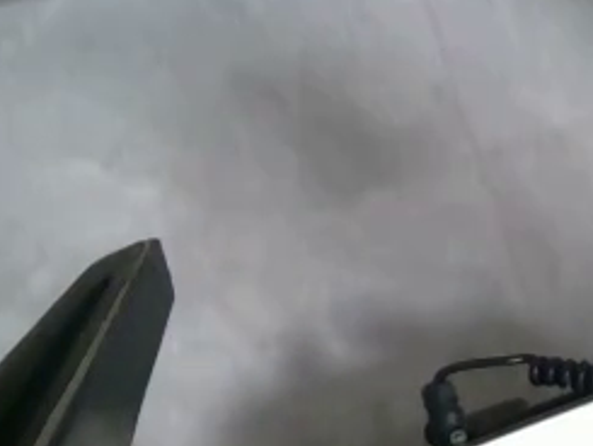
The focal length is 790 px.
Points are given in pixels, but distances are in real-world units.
The distance of point [112, 192] from point [514, 427] is about 43 cm.
The distance of point [390, 284] from point [226, 183] is about 18 cm.
The distance of point [235, 313] from point [388, 270] is about 15 cm.
Point [235, 313] lies at roughly 74 cm from the camera.
Point [112, 192] is at a depth of 75 cm.
For point [514, 427] versus point [390, 284], closer to the camera is point [514, 427].
